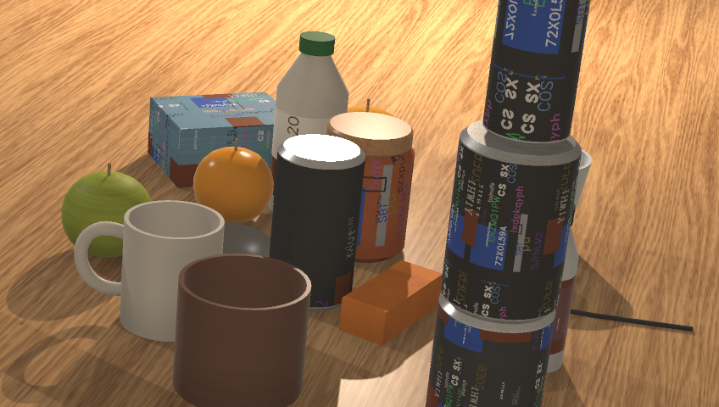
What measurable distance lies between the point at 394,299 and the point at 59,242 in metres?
0.29

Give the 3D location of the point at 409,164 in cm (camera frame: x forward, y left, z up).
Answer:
(130.1, -4.0, 3.2)

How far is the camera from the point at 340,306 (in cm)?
123.8

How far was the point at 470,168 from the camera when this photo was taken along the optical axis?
0.96m

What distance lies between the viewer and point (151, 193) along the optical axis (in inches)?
55.70

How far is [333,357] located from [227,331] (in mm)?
134

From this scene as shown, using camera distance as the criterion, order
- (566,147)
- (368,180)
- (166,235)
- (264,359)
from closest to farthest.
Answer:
1. (566,147)
2. (264,359)
3. (166,235)
4. (368,180)

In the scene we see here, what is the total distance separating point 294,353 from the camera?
1.07 m

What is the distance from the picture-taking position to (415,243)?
1366 mm

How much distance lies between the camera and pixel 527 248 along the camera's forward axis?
3.147ft

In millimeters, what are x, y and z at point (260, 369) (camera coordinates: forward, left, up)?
(1058, 65, -109)

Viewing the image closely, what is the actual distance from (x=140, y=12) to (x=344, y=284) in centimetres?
82.1

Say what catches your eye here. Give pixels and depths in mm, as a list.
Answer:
- block (390,302): 1190 mm
- box (207,130): 1422 mm

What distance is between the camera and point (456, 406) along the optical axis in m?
1.01

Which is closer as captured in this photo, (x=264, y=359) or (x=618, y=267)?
(x=264, y=359)

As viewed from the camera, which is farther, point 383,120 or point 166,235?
point 383,120

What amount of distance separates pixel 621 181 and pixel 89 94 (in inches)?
21.47

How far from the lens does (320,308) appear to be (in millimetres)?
1222
